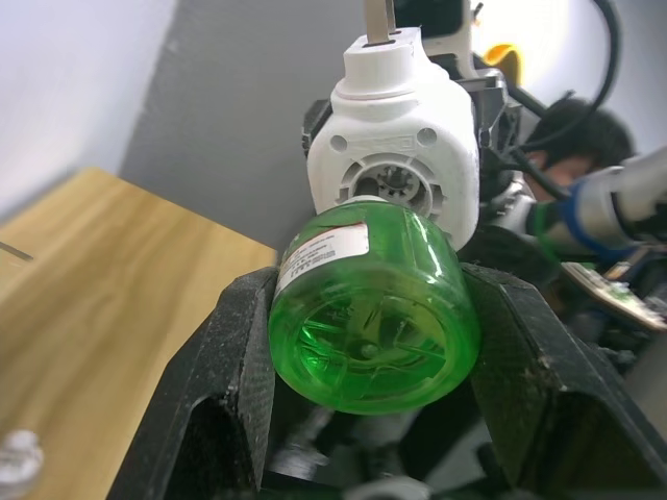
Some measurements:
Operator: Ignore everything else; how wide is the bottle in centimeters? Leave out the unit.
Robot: 3.9
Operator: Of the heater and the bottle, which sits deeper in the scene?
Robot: heater
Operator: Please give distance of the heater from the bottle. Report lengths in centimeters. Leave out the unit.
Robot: 5.8
